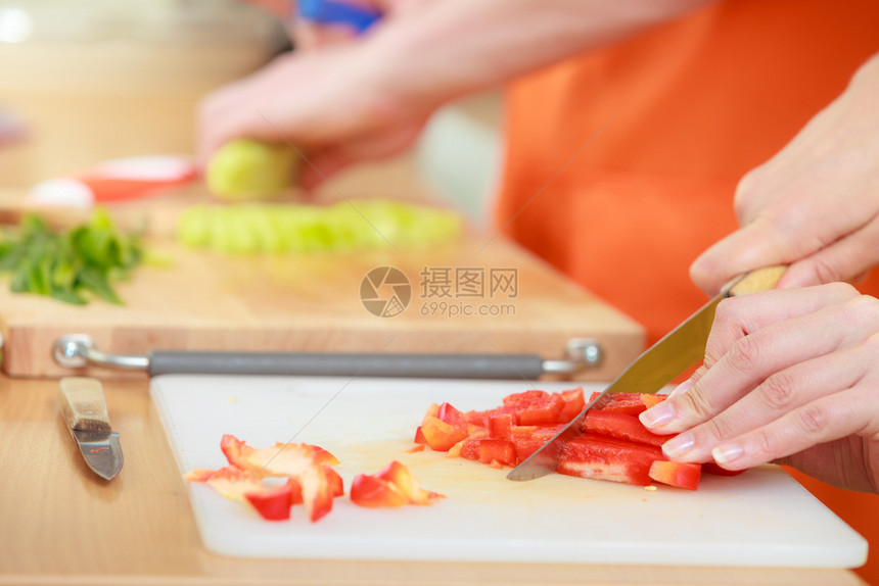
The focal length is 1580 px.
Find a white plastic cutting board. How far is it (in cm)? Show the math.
Pixel: (478, 488)
Opposite edges: (167, 432), (862, 549)
Span in pixels = √((862 - 167)² + (549 - 432)²) = 705 px
True span ≈ 30.1 cm
Distance from the camera = focal length × true span / span in pixels = 1580 × 30.1 / 705 = 67.5 cm
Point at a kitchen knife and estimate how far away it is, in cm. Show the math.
Pixel: (652, 367)
Opposite edges: (509, 479), (785, 266)
Span in pixels = √((785 - 509)² + (479 - 266)²) = 349 px
True span ≈ 16.5 cm
Distance from the camera = focal length × true span / span in pixels = 1580 × 16.5 / 349 = 74.7 cm
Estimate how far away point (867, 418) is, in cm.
66.7
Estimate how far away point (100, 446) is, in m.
0.720
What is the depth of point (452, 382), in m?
0.870
